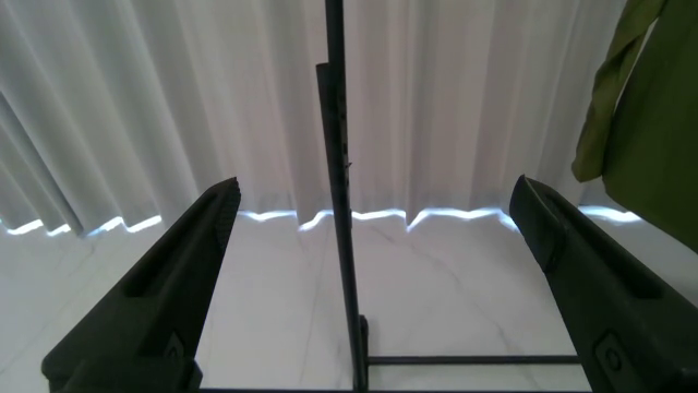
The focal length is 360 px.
Depth of pixel (396, 284) from the viewer? Answer: 1129 mm, roughly.
Determine whether pixel (361, 312) is positioned at a distance of less than 2200 mm from the camera. (yes/no) Answer: Yes.
Where along the depth axis is pixel (261, 305), counting from the camera? Answer: Depth: 1089 mm.
Where along the depth axis is pixel (349, 117), counting from the camera? Answer: 1253 mm or so.
what is distance of pixel (674, 150) to the camera Answer: Depth: 567 mm.
Looking at this photo, what's the depth of pixel (57, 300)? Answer: 1147 mm or so.
Tell me the distance from the viewpoint to pixel (488, 15). Answer: 1038 mm or so.
Kindly provide the distance between pixel (261, 305) and pixel (396, 284). Answer: Roughly 425 mm.
